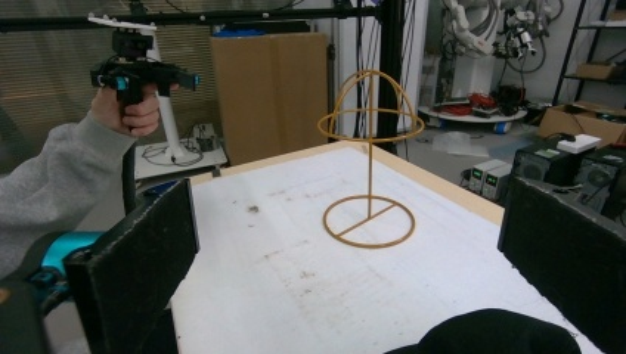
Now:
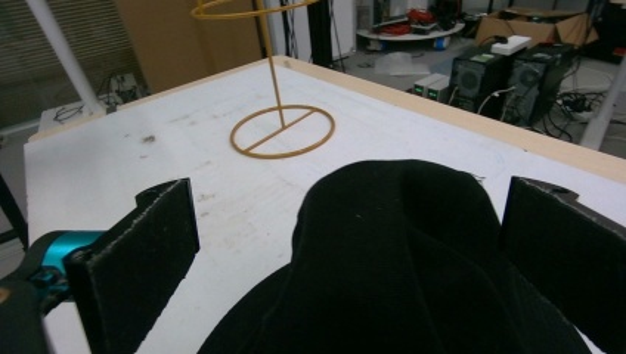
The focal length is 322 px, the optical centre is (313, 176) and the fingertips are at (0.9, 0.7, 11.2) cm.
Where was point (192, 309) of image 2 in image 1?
out of view
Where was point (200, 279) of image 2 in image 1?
[309, 352]
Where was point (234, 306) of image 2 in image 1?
out of view
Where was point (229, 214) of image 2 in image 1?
[328, 295]
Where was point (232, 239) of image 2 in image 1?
[333, 319]
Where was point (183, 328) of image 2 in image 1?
out of view
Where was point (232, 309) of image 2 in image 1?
out of view
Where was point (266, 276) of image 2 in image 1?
out of view
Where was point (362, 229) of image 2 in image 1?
out of view
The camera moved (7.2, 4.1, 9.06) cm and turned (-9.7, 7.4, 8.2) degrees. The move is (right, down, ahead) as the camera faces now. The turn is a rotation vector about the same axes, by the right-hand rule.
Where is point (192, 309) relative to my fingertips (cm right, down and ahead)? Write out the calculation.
In image 1: out of view, so can't triangulate
Estimated depth ≈ 25.7 cm
Right of the camera = (x - centre x) × depth / focal length = (192 - 313) × 25.7 / 322 = -9.7 cm
Down from the camera = (y - centre y) × depth / focal length = (309 - 176) × 25.7 / 322 = 10.6 cm
Offset = (right, down, depth) - fingertips = (-9.7, 10.6, 25.7) - (0.9, 0.7, 11.2) = (-10.6, 9.9, 14.5) cm
Between the fingers? no
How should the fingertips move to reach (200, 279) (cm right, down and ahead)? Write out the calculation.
In image 1: (309, 352)
Lens distortion: small
With the camera's turn undone = (309, 352) rotated by (9.7, -7.4, -8.2) degrees = (289, 289)
Parallax in x = 289 - 200 = 89 px
Pixels from centre = 289 - 313 = -24 px
Depth = (focal length × move right - pixels from centre × move ahead) / parallax = (322 × 7.2 - (-24) × 9.06) / 89 = (2318.4 - (-217.44)) / 89 = 2535.84 / 89 = 28.5 cm
Right of the camera = (x - centre x) × depth / focal length = (200 - 313) × 28.5 / 322 = -10.0 cm
Down from the camera = (y - centre y) × depth / focal length = (279 - 176) × 28.5 / 322 = 9.1 cm
Offset = (right, down, depth) - fingertips = (-10.0, 9.1, 28.5) - (0.9, 0.7, 11.2) = (-10.9, 8.4, 17.3) cm
Between the fingers? no
